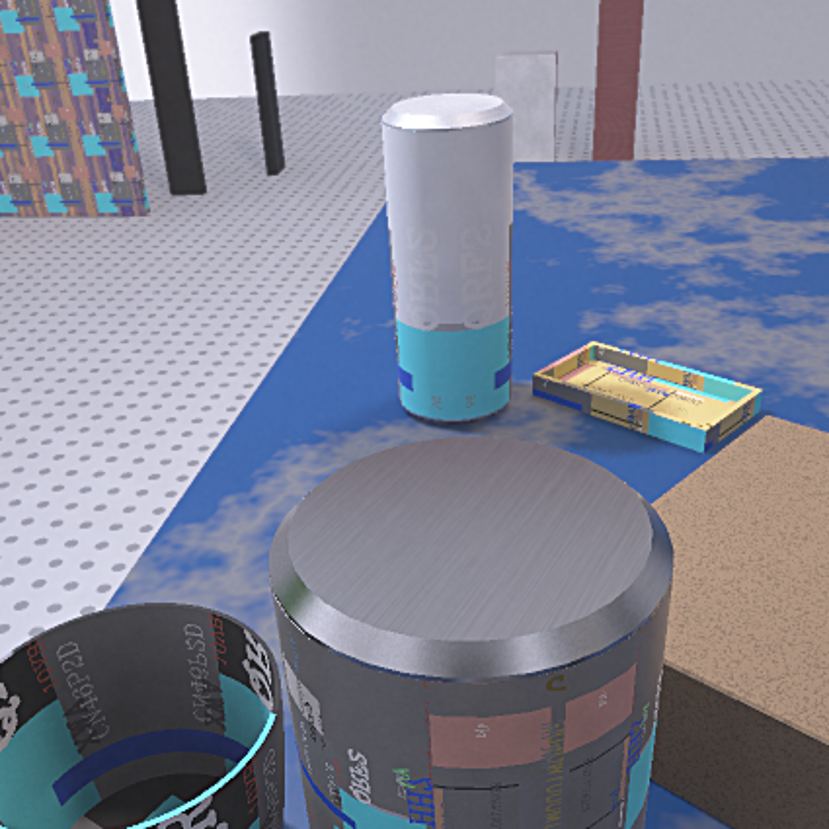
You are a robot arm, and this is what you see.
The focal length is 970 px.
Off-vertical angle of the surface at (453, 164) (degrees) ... 0 deg
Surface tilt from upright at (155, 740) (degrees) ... 9 deg
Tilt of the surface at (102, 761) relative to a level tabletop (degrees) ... 81 deg
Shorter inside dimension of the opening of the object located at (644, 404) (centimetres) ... 4 centimetres
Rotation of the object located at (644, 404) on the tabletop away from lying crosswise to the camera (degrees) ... 44 deg
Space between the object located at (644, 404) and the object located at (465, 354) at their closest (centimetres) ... 1 centimetre
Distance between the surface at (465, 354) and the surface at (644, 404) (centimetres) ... 9 centimetres
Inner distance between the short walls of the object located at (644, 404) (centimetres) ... 8 centimetres
